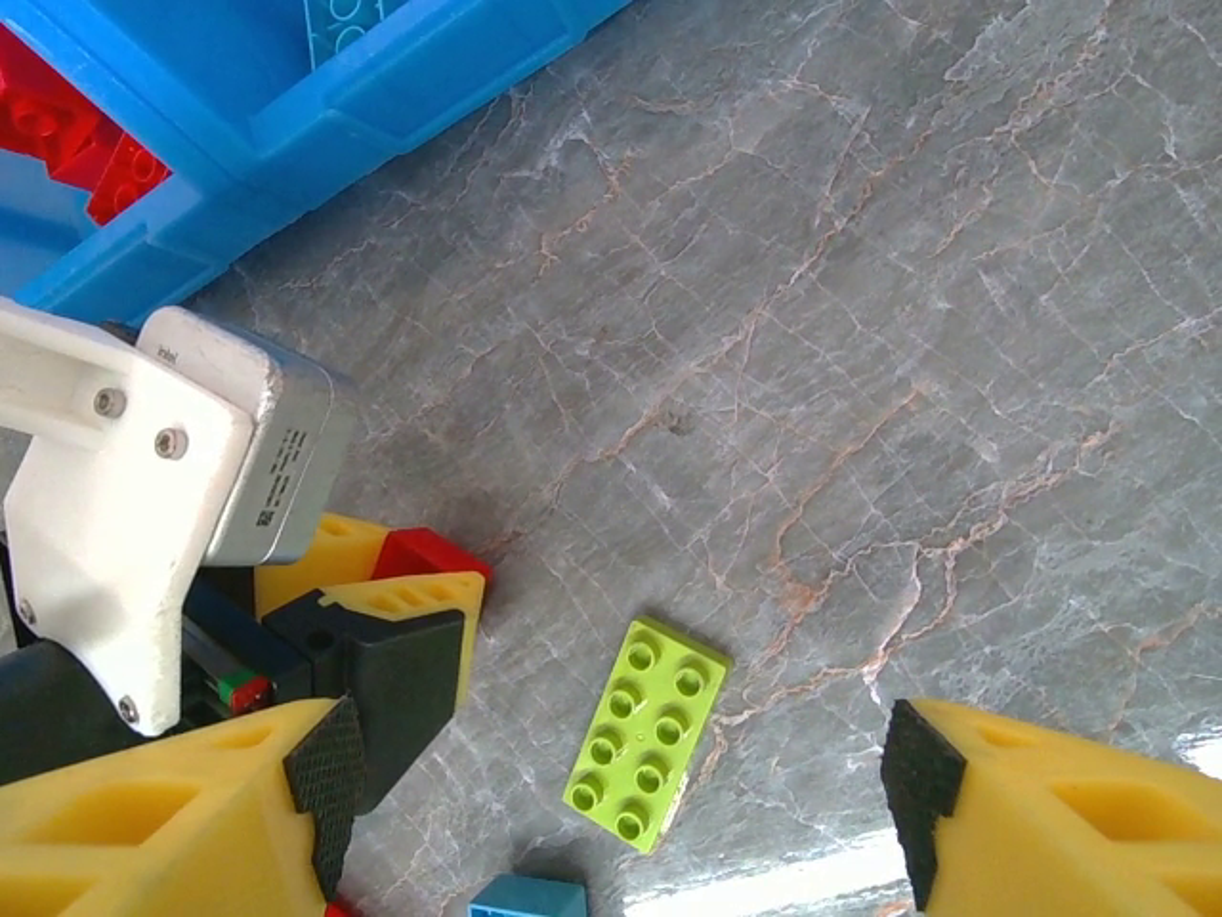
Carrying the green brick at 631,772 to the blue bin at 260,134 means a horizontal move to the left in the frame.
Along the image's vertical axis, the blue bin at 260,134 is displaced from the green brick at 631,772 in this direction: up.
